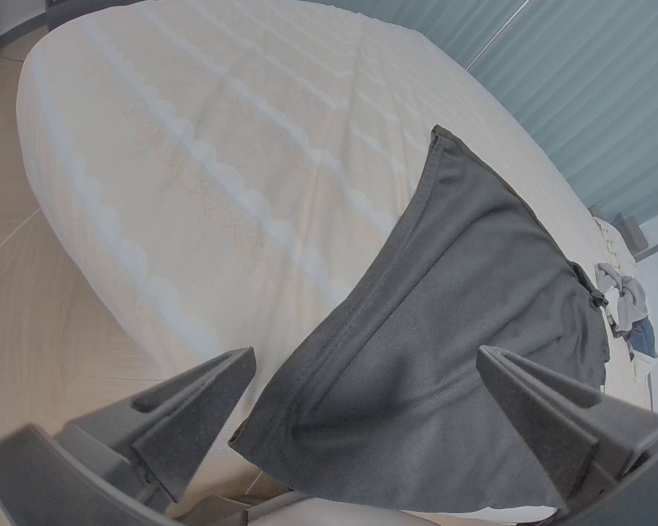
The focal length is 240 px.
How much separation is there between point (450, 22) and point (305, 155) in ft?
5.35

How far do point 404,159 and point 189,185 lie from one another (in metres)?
0.21

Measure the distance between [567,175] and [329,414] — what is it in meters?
1.90

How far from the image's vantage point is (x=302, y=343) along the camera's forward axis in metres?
0.13

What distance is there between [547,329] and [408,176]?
25.3 cm

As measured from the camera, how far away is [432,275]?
0.18 meters

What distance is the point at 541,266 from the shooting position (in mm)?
268

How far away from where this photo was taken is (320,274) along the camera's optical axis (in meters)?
0.15

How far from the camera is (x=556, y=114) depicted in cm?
86.4

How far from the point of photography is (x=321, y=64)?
0.26 m

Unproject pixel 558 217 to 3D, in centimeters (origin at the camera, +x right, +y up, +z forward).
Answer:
(58.3, 10.4, 44.2)

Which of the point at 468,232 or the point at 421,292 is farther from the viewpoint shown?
the point at 468,232

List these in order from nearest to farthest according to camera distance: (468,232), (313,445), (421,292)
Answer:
(313,445)
(421,292)
(468,232)

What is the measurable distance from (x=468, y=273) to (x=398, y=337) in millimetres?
100

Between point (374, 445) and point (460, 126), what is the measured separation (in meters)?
0.49

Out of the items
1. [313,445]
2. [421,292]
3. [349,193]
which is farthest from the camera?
[349,193]

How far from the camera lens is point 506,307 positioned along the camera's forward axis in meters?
0.20

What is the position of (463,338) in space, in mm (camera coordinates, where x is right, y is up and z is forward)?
(100, -60, 163)

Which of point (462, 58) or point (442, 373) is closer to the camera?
point (442, 373)

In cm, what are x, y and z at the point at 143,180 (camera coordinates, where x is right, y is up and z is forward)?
(-11.6, 4.7, 12.5)

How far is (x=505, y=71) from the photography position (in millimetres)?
893

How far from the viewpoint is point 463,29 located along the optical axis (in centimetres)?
85.7
